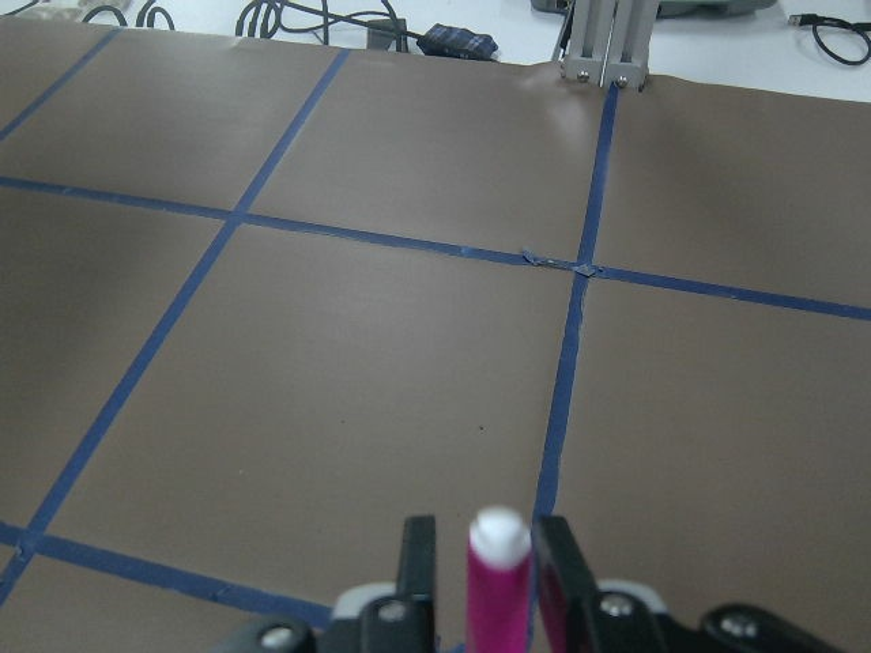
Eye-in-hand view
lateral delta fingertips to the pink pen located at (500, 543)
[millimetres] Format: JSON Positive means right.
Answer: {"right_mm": 3}
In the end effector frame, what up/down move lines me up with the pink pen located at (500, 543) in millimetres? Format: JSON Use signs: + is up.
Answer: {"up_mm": 5}
